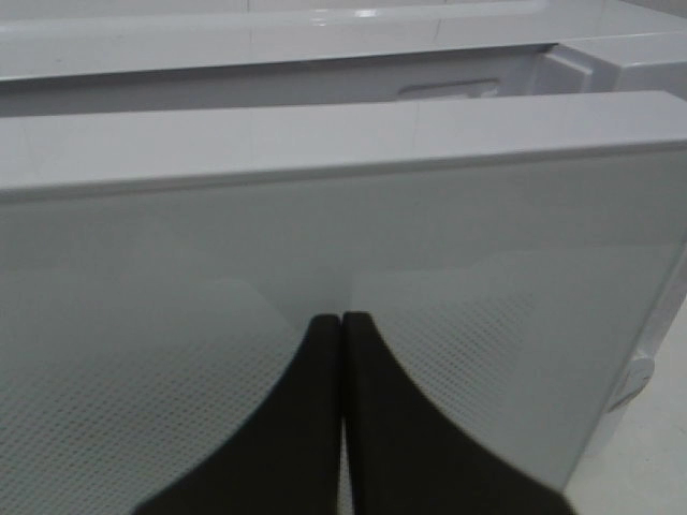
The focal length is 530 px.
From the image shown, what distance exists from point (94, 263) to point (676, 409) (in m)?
0.380

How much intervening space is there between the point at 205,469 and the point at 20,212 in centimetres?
6.1

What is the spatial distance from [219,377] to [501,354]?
3.09 inches

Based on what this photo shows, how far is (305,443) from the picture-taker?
0.233ft

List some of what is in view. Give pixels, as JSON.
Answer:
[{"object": "mesh-patterned door", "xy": [482, 354]}]

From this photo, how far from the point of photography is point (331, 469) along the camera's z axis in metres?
0.067

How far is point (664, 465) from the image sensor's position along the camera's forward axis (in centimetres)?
31.6

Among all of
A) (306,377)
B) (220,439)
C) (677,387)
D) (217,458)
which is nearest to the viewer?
(217,458)

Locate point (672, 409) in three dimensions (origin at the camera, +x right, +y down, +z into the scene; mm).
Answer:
(217, 115, 351)

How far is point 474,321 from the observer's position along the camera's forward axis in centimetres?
14.1

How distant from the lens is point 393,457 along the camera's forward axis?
2.64 inches

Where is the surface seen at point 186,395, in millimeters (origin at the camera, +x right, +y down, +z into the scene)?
(-37, 38, 127)

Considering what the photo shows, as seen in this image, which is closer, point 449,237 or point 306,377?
point 306,377

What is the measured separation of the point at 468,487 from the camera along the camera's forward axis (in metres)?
0.059

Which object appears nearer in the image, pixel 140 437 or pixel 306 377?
pixel 306 377

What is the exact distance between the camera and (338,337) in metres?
0.106

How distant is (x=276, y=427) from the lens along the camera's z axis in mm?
76
